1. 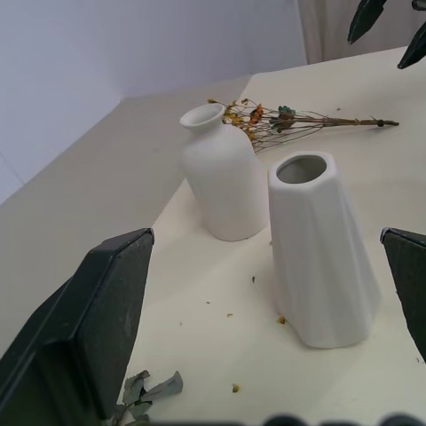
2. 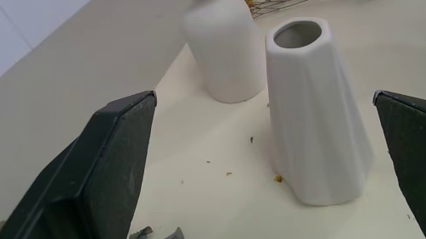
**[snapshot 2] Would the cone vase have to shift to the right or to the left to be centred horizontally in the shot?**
Left

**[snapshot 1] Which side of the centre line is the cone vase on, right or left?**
Right

